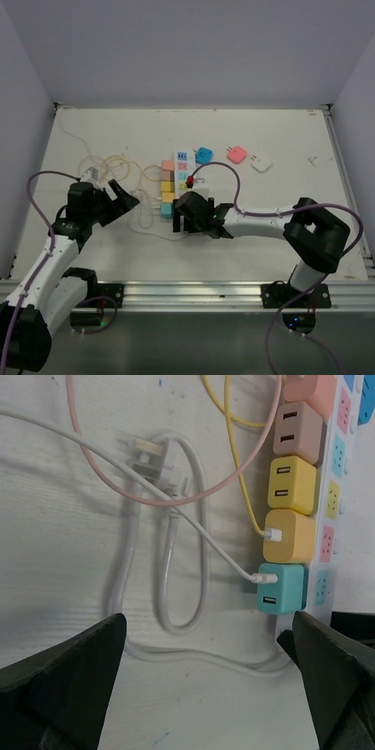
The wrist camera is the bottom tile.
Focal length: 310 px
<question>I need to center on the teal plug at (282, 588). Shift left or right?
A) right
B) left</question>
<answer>A</answer>
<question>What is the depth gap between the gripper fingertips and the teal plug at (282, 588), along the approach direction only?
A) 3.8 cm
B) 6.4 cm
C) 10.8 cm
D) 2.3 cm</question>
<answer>B</answer>
